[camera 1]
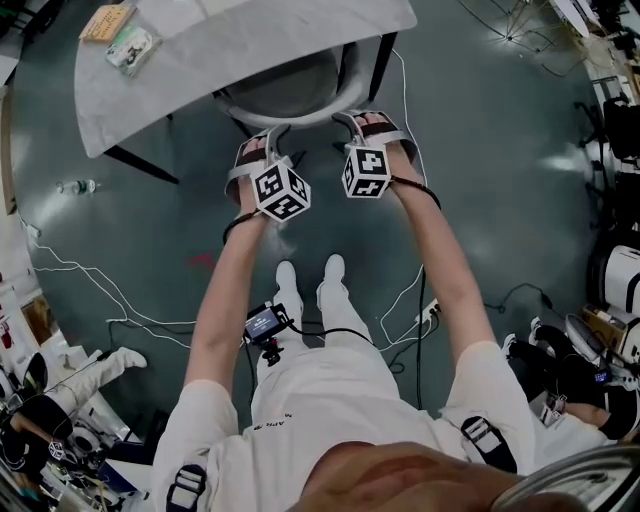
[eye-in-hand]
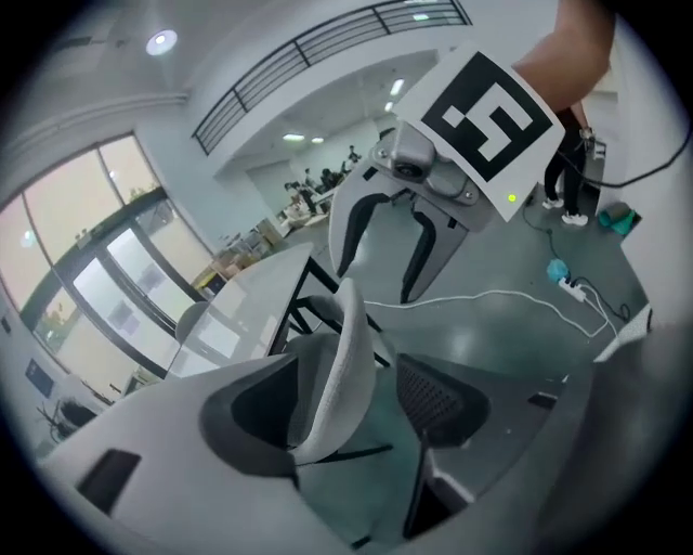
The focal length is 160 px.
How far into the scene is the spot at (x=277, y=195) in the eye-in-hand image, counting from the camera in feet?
18.1

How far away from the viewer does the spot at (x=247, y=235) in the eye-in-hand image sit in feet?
11.0

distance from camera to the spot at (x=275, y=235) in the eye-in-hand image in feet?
14.6

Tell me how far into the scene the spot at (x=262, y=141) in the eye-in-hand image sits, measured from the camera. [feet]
10.7

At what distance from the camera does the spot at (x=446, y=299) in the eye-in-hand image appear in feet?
3.3

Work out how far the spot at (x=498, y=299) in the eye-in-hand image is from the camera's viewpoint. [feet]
2.6

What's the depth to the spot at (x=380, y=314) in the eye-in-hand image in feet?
3.9

